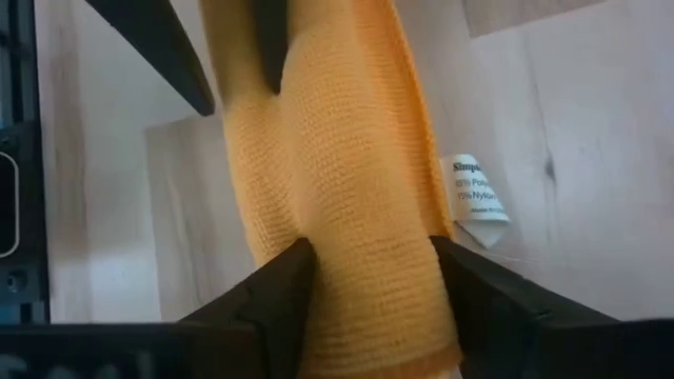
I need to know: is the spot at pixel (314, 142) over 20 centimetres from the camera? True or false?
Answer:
False.
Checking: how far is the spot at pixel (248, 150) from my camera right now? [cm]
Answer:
11.3
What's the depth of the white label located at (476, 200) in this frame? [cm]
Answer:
10.4
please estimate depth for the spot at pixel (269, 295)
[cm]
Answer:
6.7
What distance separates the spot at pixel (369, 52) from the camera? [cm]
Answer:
10.9
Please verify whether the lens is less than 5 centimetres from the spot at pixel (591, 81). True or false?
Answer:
False.
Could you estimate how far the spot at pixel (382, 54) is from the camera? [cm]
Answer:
11.0
